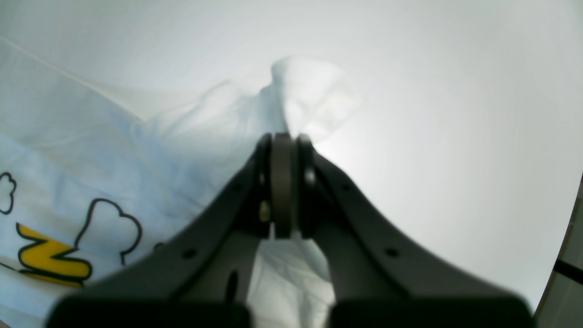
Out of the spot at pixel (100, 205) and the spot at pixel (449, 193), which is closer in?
the spot at pixel (100, 205)

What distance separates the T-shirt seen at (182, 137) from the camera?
roughly 197 mm

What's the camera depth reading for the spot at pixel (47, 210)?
roughly 195 mm

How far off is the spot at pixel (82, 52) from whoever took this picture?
roughly 195 mm

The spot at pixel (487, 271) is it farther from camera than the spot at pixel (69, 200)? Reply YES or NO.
YES

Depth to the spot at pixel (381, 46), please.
roughly 218 mm

